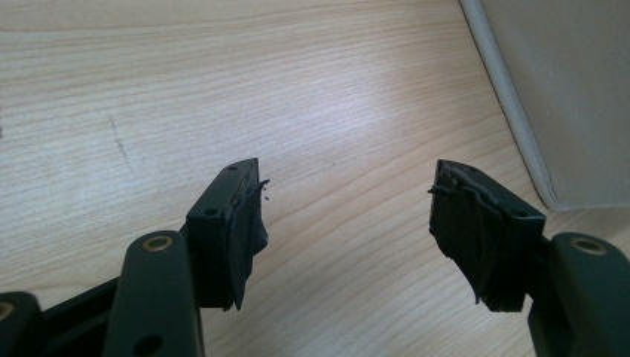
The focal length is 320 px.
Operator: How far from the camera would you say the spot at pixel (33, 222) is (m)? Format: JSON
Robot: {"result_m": 0.111}
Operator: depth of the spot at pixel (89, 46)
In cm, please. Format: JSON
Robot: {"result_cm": 12.5}
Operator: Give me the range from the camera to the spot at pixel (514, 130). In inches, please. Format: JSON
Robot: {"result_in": 7.2}
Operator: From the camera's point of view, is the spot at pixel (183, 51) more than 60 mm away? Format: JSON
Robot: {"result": true}
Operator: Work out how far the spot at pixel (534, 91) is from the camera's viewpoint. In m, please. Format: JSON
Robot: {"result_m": 0.170}
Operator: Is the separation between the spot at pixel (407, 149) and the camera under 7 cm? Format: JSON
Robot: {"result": false}
